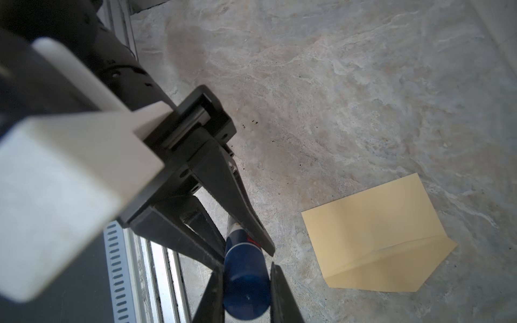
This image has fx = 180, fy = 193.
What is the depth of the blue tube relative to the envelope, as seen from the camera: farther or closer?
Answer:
closer
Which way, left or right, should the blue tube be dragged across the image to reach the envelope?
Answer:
right
